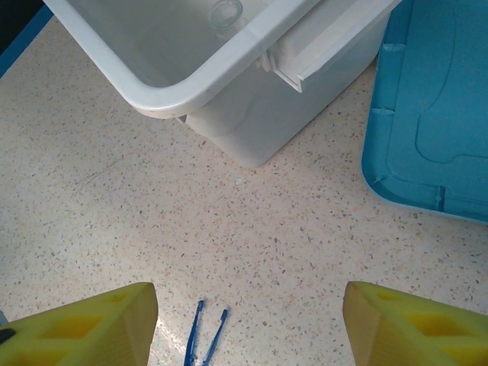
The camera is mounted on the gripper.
- In the camera view, which side of the blue tweezers seen at [188, 354], left or right, faces away from the gripper?
- left
- Would the claim 'the blue lid seen at [425, 152] sits to the left of the blue tweezers seen at [188, 354] from the camera's view' be a mistake?
- yes
- Would the blue lid seen at [425, 152] sit on the left once the photo is rotated through 180 degrees?
- yes
